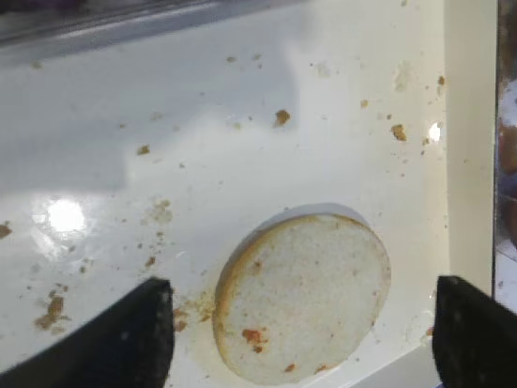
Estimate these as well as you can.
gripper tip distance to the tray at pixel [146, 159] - 9 cm.
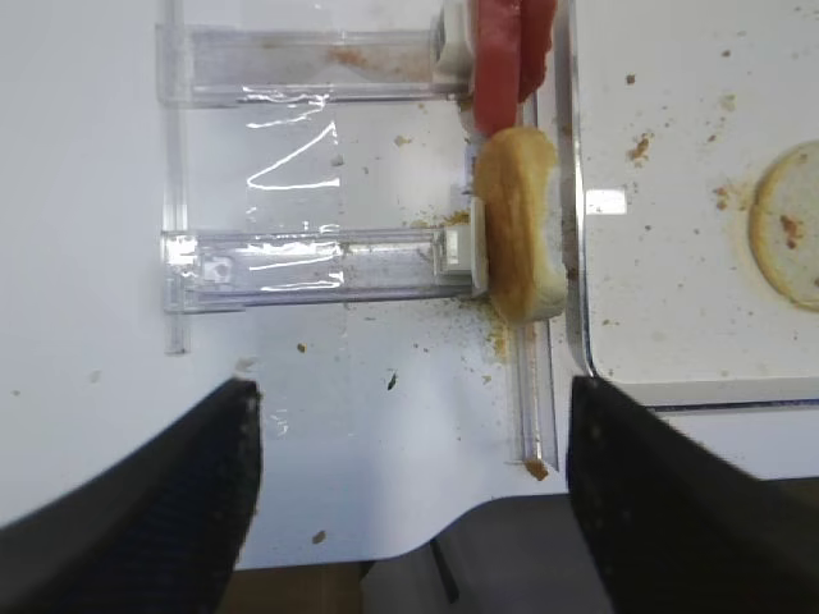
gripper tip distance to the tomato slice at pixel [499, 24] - 19 cm.
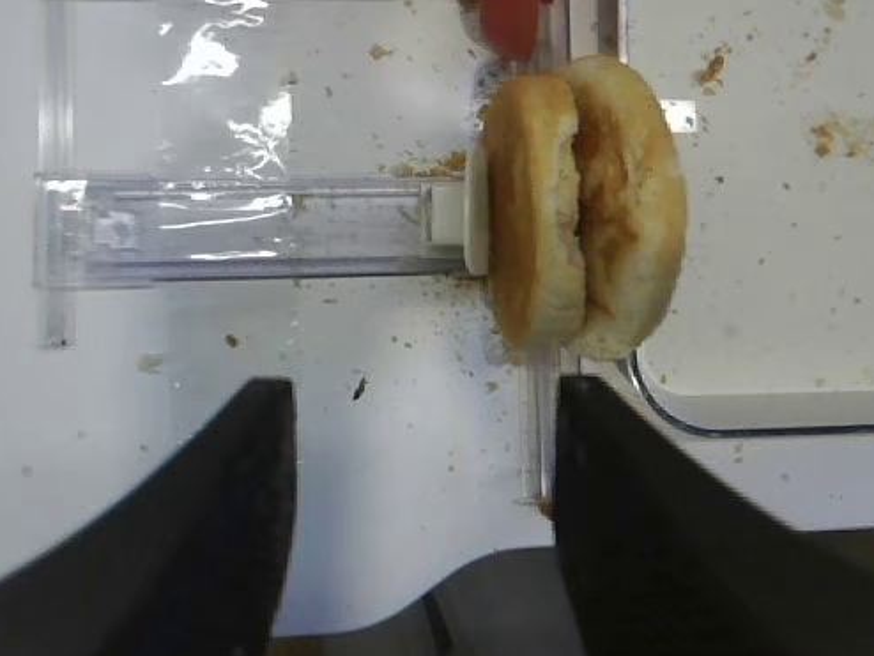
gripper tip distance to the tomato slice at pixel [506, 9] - 17 cm.
